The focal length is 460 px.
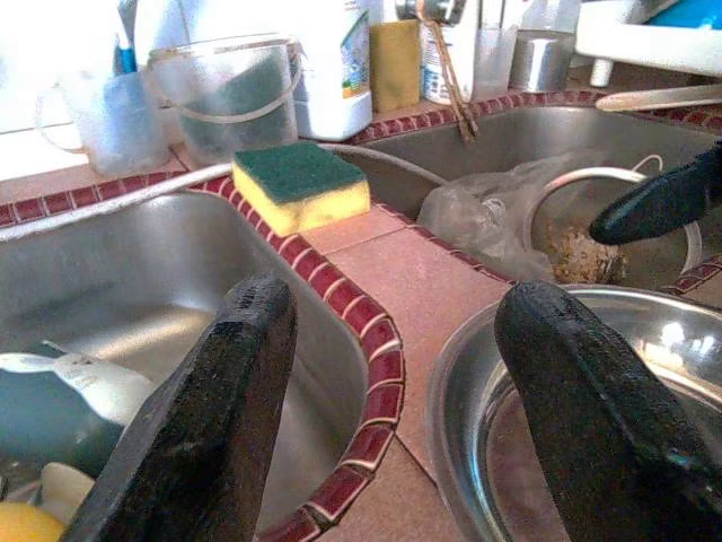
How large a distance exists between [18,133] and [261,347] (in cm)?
43.0

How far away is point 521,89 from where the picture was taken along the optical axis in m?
0.606

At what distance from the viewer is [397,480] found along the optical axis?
0.502 feet

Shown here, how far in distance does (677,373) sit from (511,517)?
0.100 m

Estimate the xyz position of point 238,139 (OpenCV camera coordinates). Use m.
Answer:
(-0.102, -0.102, 0.364)

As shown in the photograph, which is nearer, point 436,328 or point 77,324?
point 436,328

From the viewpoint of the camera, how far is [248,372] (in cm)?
7.0

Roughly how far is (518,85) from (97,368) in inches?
22.76

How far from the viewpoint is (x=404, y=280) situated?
25.0 centimetres

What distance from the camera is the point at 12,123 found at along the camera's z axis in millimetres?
378

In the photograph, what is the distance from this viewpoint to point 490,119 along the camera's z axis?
1.842 feet

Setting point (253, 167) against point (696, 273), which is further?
point (253, 167)

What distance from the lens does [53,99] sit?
38.6 cm

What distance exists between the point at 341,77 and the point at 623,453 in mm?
409

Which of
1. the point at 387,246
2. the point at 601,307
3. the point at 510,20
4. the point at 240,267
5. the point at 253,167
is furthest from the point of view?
the point at 510,20

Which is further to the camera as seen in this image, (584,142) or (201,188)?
(584,142)

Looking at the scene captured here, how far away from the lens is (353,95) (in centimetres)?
43.4

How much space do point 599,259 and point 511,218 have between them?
11.4 centimetres

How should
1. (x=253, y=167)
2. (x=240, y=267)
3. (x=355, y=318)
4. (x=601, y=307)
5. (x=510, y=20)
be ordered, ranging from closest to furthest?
(x=601, y=307)
(x=355, y=318)
(x=253, y=167)
(x=240, y=267)
(x=510, y=20)

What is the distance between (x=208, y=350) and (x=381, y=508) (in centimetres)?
10.0

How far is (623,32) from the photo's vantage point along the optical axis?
1.766 ft

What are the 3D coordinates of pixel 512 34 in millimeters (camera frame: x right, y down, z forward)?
(178, -285, 557)

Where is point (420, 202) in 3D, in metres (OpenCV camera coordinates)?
(0.061, -0.074, 0.522)
